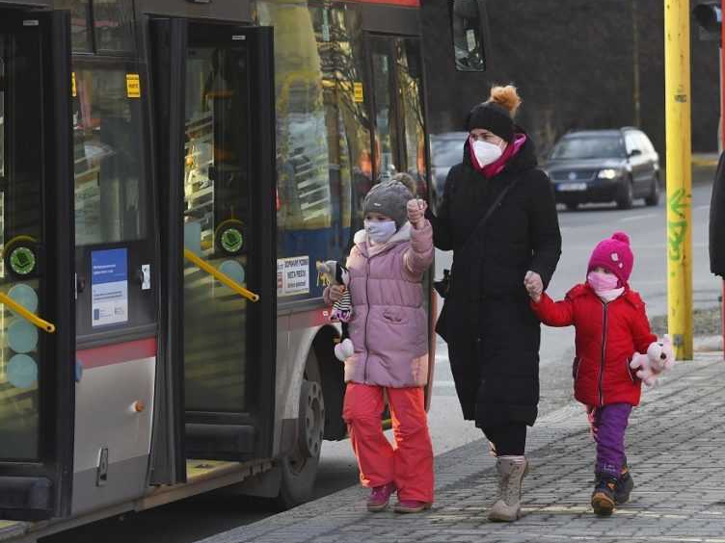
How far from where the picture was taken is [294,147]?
18.2 meters

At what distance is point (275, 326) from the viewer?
1734cm

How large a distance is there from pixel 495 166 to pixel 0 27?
121 inches

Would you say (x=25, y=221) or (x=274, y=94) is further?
(x=274, y=94)

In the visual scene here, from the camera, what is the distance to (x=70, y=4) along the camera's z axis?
1444cm

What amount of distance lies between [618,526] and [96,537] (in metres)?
3.05

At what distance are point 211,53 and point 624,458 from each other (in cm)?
249

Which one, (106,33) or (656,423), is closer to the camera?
(106,33)

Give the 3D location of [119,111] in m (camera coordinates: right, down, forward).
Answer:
(-0.91, -0.60, 15.07)

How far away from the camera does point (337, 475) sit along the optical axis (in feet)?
69.8

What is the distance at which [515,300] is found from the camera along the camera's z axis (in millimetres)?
16126

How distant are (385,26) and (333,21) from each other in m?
1.29

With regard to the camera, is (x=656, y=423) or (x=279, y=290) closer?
(x=279, y=290)

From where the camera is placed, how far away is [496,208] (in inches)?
636

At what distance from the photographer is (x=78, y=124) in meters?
14.6

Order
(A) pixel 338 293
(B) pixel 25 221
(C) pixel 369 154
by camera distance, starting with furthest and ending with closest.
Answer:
(C) pixel 369 154 → (A) pixel 338 293 → (B) pixel 25 221

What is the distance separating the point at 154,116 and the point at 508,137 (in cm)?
159

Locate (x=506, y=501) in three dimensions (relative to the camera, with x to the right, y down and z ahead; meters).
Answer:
(0.58, 0.92, 16.13)

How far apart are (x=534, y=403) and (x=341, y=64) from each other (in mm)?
3500

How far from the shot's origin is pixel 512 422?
16189mm

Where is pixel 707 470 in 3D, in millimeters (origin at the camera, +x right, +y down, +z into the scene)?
(1601, 925, 18629)

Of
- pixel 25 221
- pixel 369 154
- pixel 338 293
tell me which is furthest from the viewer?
pixel 369 154

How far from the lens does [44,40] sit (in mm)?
13669
